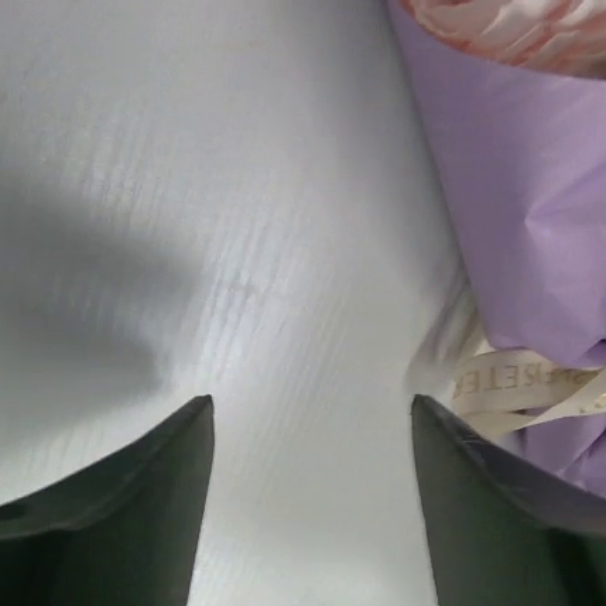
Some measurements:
- Up or down in the image: which way must the bouquet at (x=593, y=126) move to reach the cream ribbon at (x=485, y=401)?
- Down
- Which side of the frame must the bouquet at (x=593, y=126) be shifted toward so it is in line with the gripper?
- Left
- In this photo, is the cream ribbon at (x=485, y=401) on the right or the left side of the gripper?
- Right
